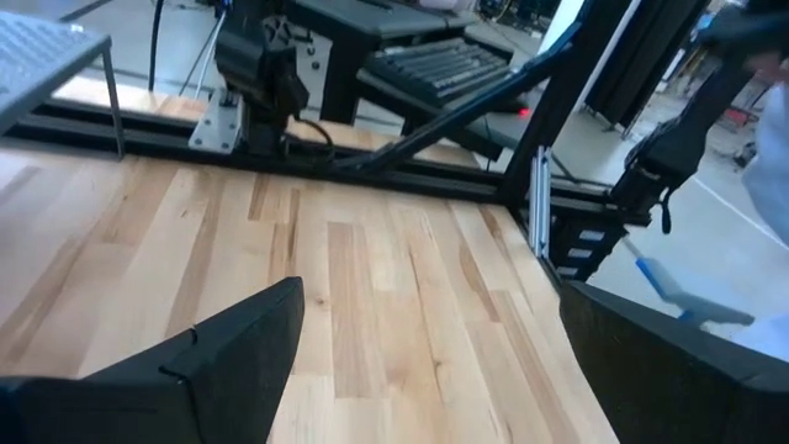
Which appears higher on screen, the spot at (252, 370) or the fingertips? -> the fingertips
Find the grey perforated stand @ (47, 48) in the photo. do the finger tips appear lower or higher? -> lower
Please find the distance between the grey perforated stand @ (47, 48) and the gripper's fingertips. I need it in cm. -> 40.2 cm
